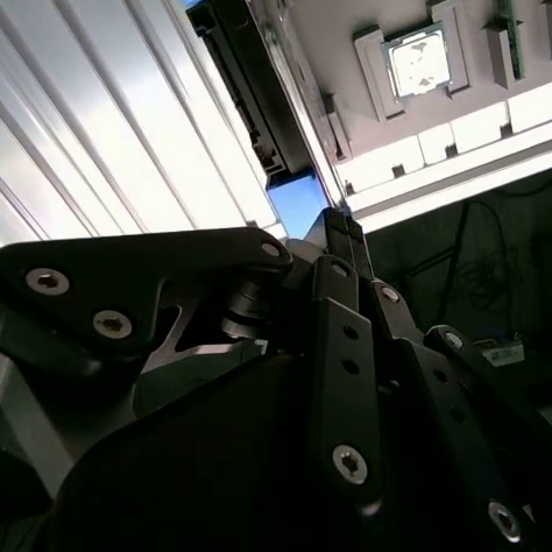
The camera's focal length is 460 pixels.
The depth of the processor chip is 27.9 cm.
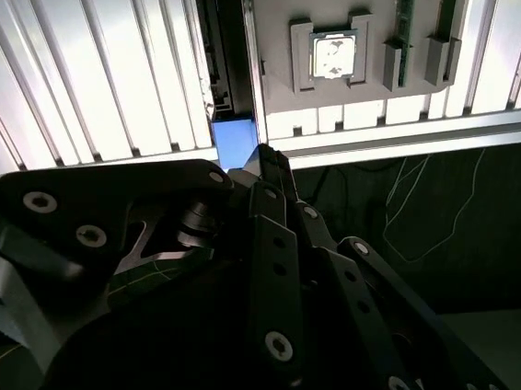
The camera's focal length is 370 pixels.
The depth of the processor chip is 28.9 cm.
